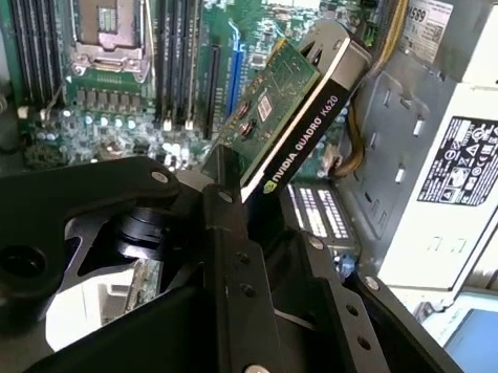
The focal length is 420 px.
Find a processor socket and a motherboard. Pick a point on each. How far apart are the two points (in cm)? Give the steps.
Processor socket: pixel (109, 2), depth ≈ 34.9 cm
Motherboard: pixel (137, 44), depth ≈ 36.7 cm
Offset in the image plane ≈ 3.5 cm
Depth offset = 36.7 - 34.9 = 1.8 cm
Straight-line distance = sqrt(offset in the image plane^2 + depth offset^2) = sqrt(3.5^2 + 1.8^2) = 3.9 cm
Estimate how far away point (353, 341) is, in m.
0.081
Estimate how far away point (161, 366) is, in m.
0.067
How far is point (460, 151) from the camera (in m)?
0.272
